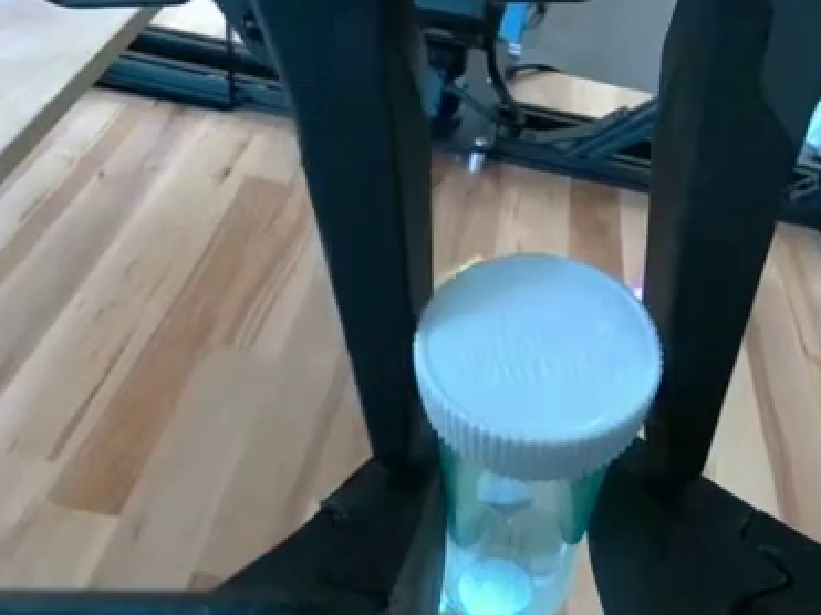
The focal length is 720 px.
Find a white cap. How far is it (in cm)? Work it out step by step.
Position in the image: (536, 355)
Edge pixels: (417, 367), (660, 367)
Apparent span = 660 − 417 = 243 px
Actual span ≈ 2.6 cm
Distance = focal length × actual span ÷ apparent span = 720 × 2.6 ÷ 243 = 7.7 cm
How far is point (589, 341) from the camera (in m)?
0.077
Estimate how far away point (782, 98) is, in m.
0.074
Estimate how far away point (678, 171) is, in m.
0.082
